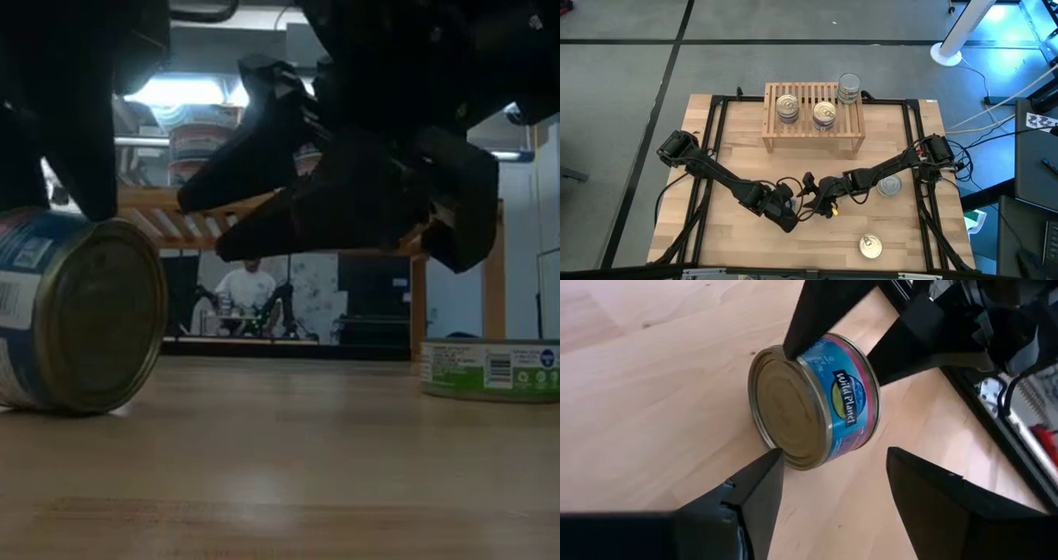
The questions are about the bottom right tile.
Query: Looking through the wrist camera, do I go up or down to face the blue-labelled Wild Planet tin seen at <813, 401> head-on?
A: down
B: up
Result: B: up
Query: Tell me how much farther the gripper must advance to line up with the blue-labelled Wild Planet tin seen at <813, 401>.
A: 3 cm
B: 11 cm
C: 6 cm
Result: A: 3 cm
